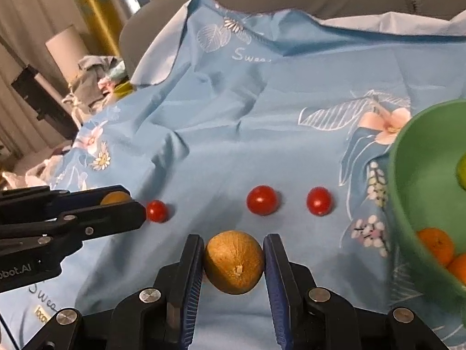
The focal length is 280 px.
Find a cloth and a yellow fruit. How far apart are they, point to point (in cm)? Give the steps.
Cloth: at (276, 100), depth ≈ 43.1 cm
Yellow fruit: at (233, 255), depth ≈ 10.8 cm
Offset in the image plane ≈ 15.8 cm
Depth offset = 43.1 − 10.8 = 32.3 cm
Straight-line distance = √(offset in the image plane² + depth offset²) = √(15.8² + 32.3²) = 36.0 cm
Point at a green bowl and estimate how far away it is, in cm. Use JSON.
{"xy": [452, 125], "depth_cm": 21.4}
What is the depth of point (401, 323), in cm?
6.0
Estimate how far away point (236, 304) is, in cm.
22.9
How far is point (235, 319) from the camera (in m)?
0.20
